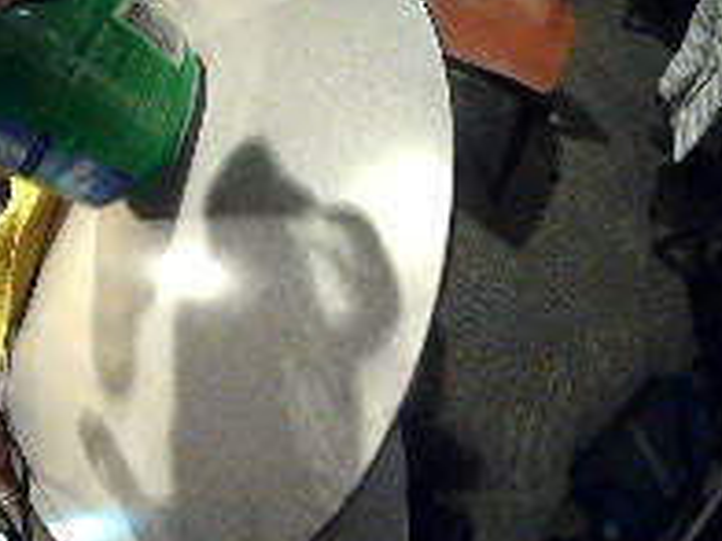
Where along the depth axis is the spot at pixel <513, 274>, counting from the camera?
A. 124.9 cm
B. 83.6 cm
B
Determine the additional camera distance of the spot at pixel <480, 34> over the spot at pixel <256, 189>.
A. 31.9 cm
B. 15.2 cm
A
Find the distance between the spot at pixel <189, 421> and the camera.
A. 27.3 cm
B. 8.4 cm
C. 15.1 cm
B
Guess how far the spot at pixel <204, 79> is from the lens.
A. 19.6 cm
B. 10.8 cm
C. 35.5 cm
D. 64.3 cm
B
